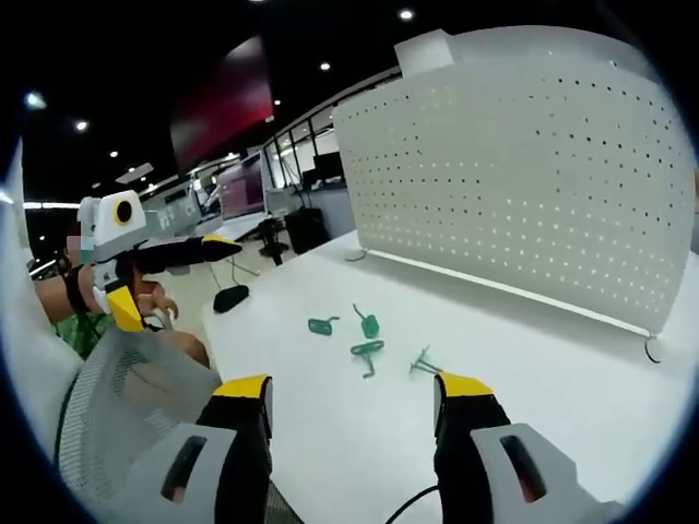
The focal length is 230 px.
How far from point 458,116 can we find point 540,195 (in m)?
0.17

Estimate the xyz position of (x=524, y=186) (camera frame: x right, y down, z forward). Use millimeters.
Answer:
(240, -117, 241)

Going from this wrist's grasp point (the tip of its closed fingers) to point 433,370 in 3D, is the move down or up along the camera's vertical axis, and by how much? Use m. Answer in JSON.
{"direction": "down", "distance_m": 0.064}

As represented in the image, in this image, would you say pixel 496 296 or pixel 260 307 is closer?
pixel 496 296

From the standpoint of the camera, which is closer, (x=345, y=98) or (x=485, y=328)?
(x=485, y=328)

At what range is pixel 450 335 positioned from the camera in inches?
11.28

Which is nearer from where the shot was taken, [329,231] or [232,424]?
[232,424]

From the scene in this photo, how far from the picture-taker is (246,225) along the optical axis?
0.76 meters

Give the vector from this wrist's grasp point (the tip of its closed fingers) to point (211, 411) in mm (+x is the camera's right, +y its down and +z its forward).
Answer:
(-64, -2, -65)

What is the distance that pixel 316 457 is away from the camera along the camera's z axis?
17.0 cm

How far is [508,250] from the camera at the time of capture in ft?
1.00

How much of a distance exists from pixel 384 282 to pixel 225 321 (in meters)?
0.34

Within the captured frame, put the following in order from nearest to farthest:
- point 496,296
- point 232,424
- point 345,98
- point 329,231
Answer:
point 232,424, point 496,296, point 329,231, point 345,98

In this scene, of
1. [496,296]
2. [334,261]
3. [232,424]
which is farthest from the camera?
[334,261]

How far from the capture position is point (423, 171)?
0.37 metres

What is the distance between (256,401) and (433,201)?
0.39m

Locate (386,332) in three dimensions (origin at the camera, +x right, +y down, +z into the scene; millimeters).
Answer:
(48, 91, 324)

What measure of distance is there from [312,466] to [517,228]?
400 mm

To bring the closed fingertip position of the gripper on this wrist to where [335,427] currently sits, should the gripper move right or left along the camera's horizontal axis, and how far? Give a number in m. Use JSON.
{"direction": "left", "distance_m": 0.029}

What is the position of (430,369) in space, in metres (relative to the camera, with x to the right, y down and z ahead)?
(0.092, 0.119, 0.246)

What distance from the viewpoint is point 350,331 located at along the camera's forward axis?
0.34 meters

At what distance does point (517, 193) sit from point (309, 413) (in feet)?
1.29

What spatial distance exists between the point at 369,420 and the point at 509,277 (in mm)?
306

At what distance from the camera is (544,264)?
262 millimetres

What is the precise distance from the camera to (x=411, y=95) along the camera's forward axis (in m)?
0.30

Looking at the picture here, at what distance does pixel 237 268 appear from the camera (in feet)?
10.19

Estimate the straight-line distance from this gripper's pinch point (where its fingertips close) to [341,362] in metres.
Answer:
0.17
